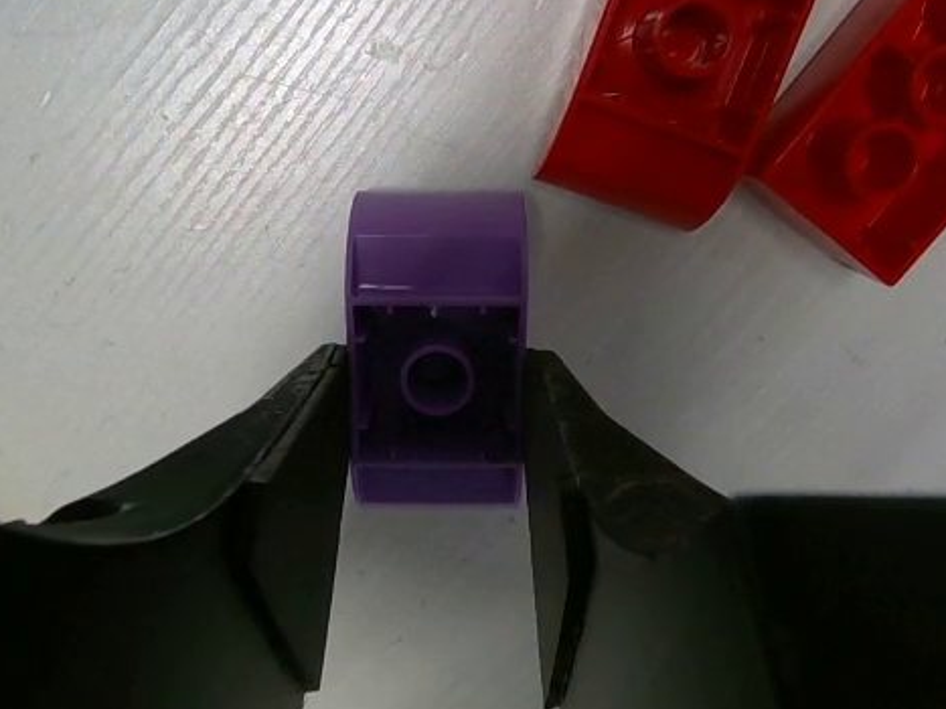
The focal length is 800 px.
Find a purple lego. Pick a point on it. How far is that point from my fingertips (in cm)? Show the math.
Where the fingertips would meet: pixel (438, 366), depth ~ 14.9 cm
Purple lego: pixel (434, 258), depth ~ 13.8 cm
Forward = object depth - fingertip depth = 13.8 - 14.9 = -1.1 cm
Right of the fingertips ~ 0.0 cm
Down from the fingertips ~ -2.0 cm
Straight-line distance = sqrt(forward**2 + right**2 + down**2) = sqrt((-1.1)**2 + 0.0**2 + (-2.0)**2) = 2.3 cm
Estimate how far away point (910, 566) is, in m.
0.03
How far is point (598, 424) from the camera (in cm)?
10.4
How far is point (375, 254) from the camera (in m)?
0.14
